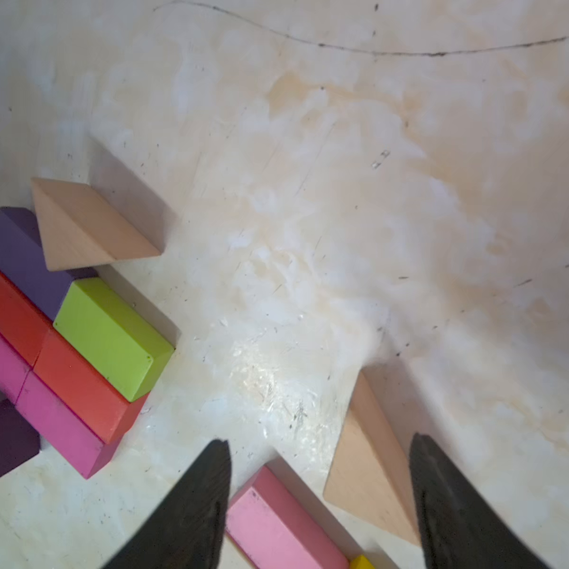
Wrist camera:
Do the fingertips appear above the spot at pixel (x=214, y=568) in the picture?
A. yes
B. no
A. yes
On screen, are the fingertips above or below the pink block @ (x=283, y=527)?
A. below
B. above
B. above
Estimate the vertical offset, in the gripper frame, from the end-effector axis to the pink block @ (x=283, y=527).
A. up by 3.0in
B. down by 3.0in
B. down by 3.0in
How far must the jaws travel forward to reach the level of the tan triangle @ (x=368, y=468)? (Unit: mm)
21mm
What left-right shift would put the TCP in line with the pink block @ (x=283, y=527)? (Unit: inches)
left by 0.7in
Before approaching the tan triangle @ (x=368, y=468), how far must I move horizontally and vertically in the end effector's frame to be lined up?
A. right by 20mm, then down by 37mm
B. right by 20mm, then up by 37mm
A. right by 20mm, then down by 37mm
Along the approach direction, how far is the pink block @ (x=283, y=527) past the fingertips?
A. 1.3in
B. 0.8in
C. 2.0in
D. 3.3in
B. 0.8in
